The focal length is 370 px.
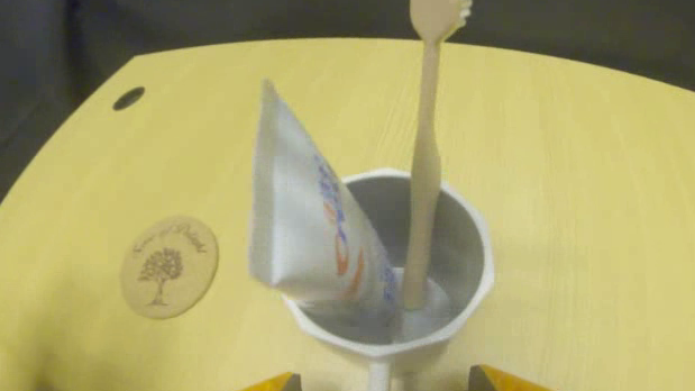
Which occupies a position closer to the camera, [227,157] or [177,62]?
[227,157]

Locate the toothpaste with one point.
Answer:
(310, 218)

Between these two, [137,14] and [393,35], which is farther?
[137,14]

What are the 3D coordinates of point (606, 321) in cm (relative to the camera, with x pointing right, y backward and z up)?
(15.9, -16.7, -8.8)

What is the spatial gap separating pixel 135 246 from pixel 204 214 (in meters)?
0.075

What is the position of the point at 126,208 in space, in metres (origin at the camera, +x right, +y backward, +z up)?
(-0.220, -0.309, -0.012)

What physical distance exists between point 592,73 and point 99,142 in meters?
0.643

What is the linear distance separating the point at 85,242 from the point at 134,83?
362mm

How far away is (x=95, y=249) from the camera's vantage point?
281 millimetres

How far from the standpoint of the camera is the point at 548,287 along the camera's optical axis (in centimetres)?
19.3

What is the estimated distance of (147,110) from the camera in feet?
1.409

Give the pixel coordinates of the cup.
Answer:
[394, 274]

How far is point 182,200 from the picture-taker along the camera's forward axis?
30.0 cm

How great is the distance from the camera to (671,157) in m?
0.234

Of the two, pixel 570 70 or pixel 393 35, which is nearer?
pixel 570 70

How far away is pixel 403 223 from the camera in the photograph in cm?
16.8

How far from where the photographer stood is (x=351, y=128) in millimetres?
324

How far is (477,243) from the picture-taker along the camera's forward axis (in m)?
0.125

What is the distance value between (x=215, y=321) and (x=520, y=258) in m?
0.209
